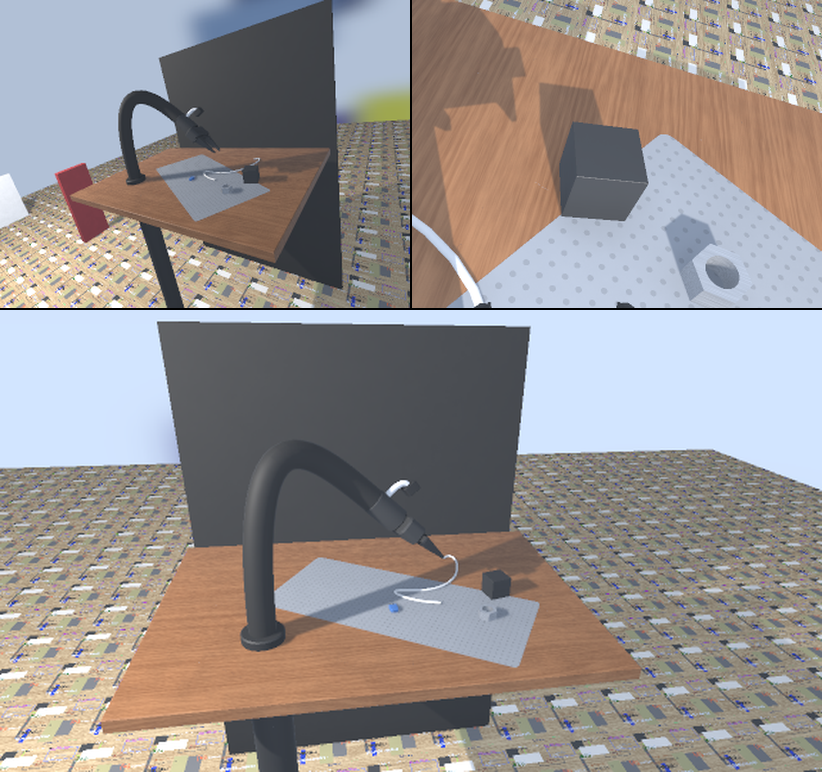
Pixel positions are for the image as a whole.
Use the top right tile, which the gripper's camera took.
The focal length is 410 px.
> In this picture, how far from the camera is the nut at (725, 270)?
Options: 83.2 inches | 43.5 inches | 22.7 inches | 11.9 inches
11.9 inches
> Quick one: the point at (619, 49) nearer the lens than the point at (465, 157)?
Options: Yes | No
No
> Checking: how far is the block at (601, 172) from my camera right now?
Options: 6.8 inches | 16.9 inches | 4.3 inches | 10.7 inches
10.7 inches
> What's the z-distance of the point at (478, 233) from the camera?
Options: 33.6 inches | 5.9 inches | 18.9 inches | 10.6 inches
10.6 inches
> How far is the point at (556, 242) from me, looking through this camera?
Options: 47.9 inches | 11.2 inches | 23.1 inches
11.2 inches
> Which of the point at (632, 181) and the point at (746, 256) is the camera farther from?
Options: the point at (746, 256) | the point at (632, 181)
the point at (746, 256)
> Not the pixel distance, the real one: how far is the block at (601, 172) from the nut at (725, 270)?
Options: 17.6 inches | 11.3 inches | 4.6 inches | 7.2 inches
4.6 inches
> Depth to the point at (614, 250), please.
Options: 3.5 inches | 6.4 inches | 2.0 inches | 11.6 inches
11.6 inches
